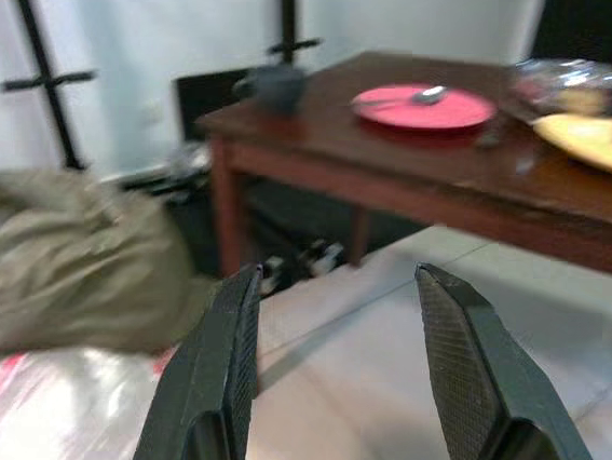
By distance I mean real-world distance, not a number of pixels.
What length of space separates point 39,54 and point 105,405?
1.013 m

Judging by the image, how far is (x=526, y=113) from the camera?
720 mm

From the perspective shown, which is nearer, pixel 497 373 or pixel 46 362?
pixel 497 373

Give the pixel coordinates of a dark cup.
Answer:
(273,83)

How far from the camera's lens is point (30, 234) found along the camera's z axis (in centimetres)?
86.0

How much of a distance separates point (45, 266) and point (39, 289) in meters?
0.045

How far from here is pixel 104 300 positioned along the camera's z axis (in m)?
0.875

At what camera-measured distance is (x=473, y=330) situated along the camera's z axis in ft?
0.270

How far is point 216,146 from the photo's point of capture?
2.393 feet

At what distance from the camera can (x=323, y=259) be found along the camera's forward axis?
131.8 centimetres

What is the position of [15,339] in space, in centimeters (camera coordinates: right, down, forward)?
(-53.9, 20.3, 79.5)

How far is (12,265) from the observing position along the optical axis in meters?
0.805

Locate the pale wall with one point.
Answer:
(162, 31)

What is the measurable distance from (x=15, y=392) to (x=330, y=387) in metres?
0.632

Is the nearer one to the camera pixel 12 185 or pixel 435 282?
pixel 435 282

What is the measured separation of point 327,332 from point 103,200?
65.1 cm

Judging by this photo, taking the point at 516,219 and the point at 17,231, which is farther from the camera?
the point at 17,231

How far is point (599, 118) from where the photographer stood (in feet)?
2.235

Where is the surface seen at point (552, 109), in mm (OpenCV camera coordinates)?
(391, -192, 703)
